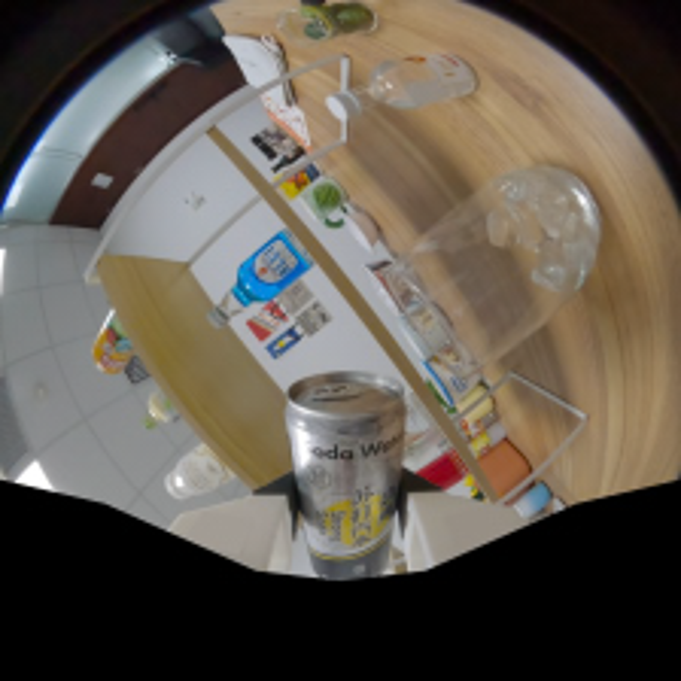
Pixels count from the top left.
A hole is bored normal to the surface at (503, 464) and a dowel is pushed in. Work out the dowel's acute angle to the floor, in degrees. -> Approximately 6 degrees.
